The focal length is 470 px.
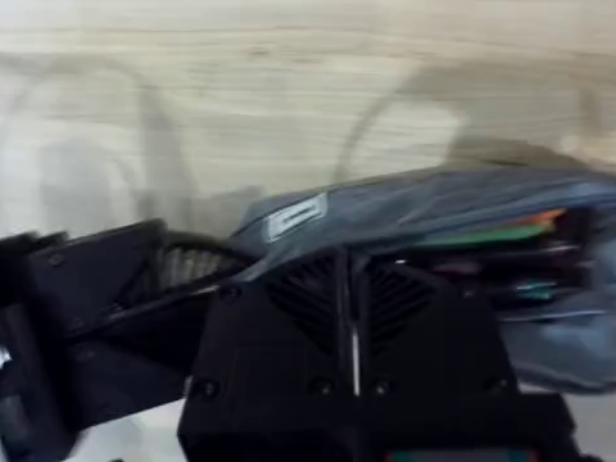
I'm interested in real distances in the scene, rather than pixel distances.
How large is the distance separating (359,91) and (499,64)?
85 millimetres

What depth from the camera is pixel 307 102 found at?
0.999 feet

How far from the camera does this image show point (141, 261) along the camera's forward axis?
22.6cm

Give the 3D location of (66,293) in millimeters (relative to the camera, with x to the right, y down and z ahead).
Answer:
(-106, 27, 217)

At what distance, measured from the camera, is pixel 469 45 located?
271 millimetres

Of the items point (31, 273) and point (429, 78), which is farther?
point (429, 78)

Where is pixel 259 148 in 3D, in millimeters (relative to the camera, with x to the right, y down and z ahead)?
(-32, -56, 319)

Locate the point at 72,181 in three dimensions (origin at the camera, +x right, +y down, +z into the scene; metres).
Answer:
(-0.174, -0.037, 0.364)

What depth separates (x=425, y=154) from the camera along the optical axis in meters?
0.289

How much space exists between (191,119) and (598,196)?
0.835ft

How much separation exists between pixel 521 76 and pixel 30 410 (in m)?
0.300

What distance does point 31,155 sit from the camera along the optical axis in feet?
1.215

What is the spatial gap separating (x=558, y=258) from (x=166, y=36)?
28.5cm

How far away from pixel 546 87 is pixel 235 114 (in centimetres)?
19.6

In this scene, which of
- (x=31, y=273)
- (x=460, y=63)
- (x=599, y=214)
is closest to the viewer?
(x=31, y=273)

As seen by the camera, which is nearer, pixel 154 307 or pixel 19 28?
pixel 154 307

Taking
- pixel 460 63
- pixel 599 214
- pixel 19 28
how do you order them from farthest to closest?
pixel 19 28, pixel 460 63, pixel 599 214

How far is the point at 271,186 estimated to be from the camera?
321 mm

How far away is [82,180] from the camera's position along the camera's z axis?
0.361 metres

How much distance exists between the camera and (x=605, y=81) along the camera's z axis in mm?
253

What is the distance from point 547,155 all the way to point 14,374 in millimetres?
290

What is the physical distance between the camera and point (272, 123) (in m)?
0.313

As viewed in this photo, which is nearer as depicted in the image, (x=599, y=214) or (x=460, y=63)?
(x=599, y=214)
